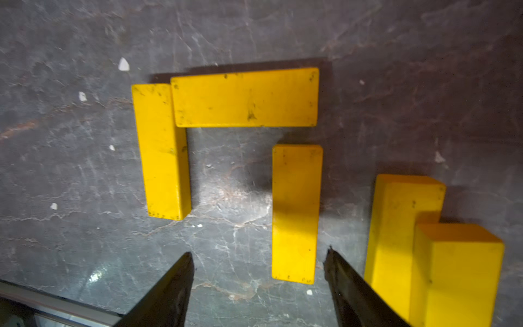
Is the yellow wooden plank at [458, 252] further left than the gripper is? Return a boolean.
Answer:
false
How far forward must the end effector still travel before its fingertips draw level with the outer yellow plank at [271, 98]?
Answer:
approx. 2.0 in
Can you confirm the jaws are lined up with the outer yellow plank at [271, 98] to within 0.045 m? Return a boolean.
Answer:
false
